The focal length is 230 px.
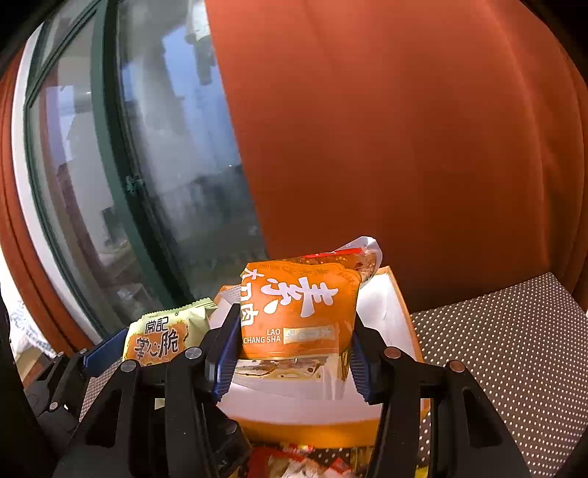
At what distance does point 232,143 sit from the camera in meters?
0.429

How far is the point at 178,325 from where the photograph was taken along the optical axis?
0.384 ft

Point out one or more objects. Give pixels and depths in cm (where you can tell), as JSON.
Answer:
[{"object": "open orange box", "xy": [389, 320]}, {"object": "orange snack pouch", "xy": [297, 305], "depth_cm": 9.6}]

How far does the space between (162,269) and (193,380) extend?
2.007 ft

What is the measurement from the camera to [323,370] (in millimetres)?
92

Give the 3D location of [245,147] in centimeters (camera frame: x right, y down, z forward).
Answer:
(-5.8, -12.7, 25.4)

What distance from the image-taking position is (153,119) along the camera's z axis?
412mm

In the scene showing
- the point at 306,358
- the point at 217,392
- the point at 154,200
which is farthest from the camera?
the point at 154,200

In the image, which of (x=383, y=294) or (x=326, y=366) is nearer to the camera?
(x=326, y=366)

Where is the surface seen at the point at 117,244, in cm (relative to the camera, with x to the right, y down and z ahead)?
(-65.9, -2.5, 66.3)

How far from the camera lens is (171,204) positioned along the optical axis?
0.527m

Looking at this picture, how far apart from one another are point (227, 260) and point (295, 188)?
37.1 centimetres

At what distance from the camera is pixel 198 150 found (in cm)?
44.7

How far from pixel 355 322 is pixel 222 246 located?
0.517 m

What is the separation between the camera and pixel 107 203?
0.572 metres

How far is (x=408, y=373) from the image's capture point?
63 mm

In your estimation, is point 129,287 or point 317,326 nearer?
point 317,326

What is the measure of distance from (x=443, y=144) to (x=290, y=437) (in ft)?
1.206
